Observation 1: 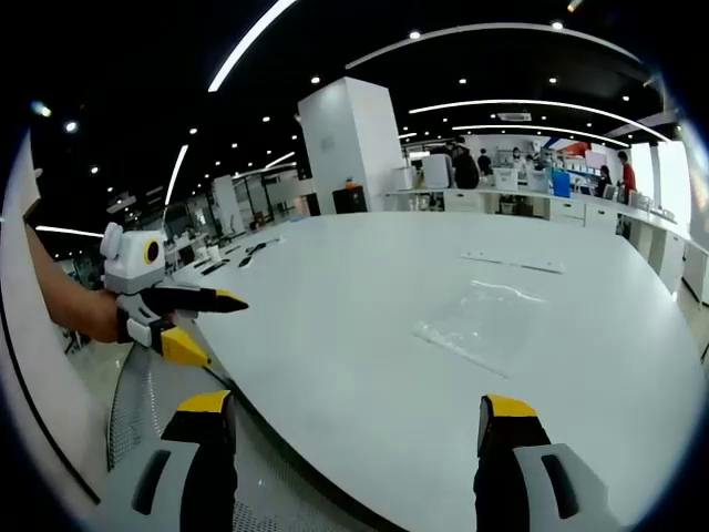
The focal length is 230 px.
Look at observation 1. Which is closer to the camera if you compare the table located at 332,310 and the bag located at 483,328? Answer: the bag
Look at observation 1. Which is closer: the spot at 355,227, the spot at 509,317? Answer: That would be the spot at 509,317.
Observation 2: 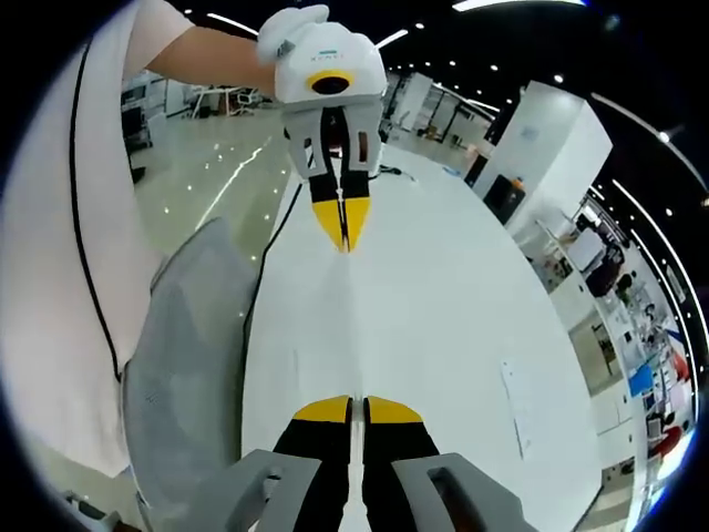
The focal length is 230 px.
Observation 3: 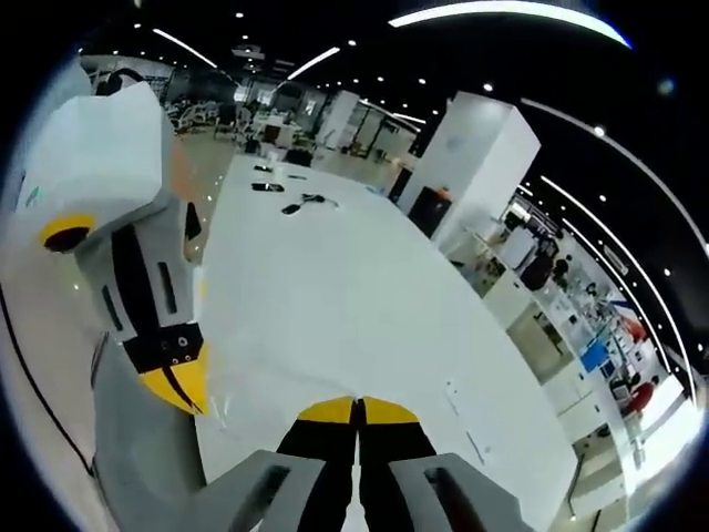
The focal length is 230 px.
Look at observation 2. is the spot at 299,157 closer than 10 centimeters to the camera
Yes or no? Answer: No.
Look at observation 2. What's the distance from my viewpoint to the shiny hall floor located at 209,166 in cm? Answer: Roughly 263.9 centimeters from the viewpoint.
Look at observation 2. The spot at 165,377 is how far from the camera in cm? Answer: Its depth is about 19.8 centimeters.
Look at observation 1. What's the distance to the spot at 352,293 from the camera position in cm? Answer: It's about 51.6 centimeters away.
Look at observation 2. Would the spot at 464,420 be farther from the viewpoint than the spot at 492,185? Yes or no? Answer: No.
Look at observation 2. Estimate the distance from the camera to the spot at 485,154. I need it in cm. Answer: Maybe 277.2 centimeters.
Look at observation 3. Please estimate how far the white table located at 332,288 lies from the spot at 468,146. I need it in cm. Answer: I get 284.4 centimeters.
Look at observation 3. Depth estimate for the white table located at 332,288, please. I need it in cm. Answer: Its depth is about 67.1 centimeters.
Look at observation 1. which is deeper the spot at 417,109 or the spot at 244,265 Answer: The spot at 417,109 is the more distant one.
